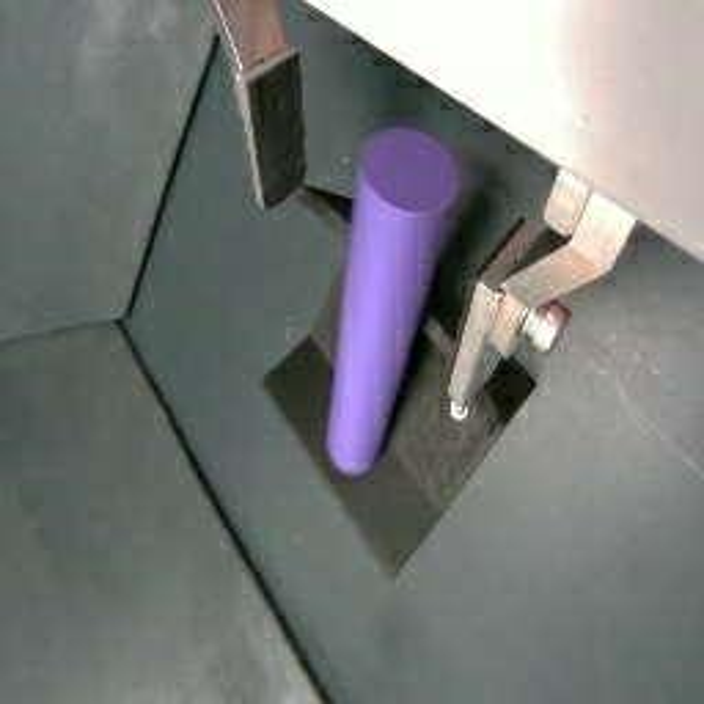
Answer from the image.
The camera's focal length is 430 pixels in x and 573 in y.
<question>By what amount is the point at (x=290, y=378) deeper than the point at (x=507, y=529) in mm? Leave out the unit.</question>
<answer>40</answer>
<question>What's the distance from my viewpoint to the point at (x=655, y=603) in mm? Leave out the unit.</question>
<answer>200</answer>
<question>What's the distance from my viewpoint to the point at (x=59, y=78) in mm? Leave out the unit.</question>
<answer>319</answer>
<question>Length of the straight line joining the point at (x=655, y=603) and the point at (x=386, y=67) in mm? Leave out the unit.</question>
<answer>253</answer>
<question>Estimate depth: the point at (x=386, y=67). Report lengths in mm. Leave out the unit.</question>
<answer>252</answer>
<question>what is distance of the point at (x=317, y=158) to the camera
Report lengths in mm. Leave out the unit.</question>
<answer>282</answer>
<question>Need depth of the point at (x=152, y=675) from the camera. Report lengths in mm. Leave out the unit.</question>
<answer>311</answer>
